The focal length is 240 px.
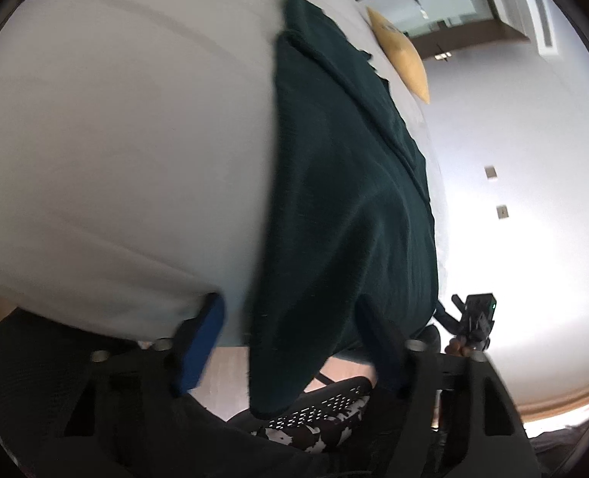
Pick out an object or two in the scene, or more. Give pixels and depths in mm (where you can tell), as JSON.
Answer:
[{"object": "white bed", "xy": [124, 142], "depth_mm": 70}, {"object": "dark green knitted garment", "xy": [345, 189]}]

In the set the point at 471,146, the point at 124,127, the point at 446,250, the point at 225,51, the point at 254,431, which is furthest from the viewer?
the point at 471,146

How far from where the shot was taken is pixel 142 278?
78 millimetres

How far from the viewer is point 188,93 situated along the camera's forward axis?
9.3 cm

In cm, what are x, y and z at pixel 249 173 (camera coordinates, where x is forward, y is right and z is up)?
(12.2, -2.4, 3.5)

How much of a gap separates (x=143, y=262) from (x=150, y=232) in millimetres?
12

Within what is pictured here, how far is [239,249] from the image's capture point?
0.115 metres

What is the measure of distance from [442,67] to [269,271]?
324.2 centimetres

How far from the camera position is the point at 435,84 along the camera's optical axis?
76.99 inches

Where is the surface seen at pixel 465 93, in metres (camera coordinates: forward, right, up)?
(1.721, 1.859, 1.574)

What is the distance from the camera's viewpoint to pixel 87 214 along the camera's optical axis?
0.197 feet

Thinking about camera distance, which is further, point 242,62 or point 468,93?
point 468,93

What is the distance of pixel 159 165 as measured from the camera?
0.274 ft

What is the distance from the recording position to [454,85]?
1800 mm

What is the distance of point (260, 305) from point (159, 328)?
5.5 cm

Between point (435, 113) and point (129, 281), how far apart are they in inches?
109.88

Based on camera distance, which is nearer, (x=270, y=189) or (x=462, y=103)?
(x=270, y=189)

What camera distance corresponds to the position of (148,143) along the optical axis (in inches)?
3.13
